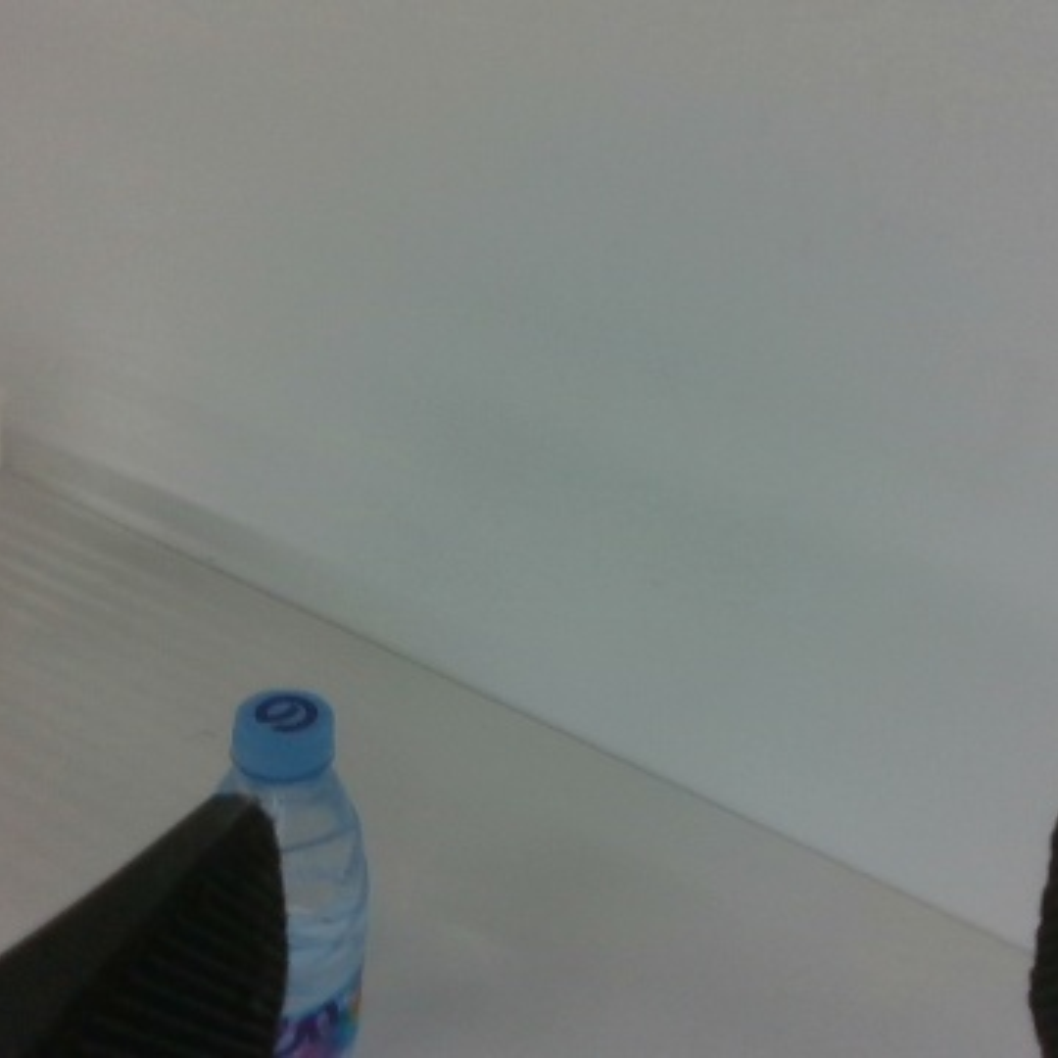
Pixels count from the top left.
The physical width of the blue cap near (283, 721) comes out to 3.1 cm.
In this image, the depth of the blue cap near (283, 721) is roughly 42.8 cm.
